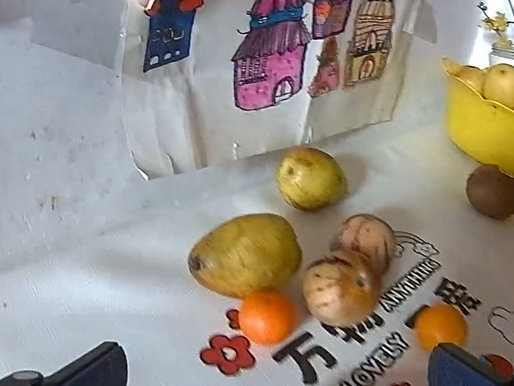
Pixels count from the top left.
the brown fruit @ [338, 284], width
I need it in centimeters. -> Best guess: 4.8 centimetres.
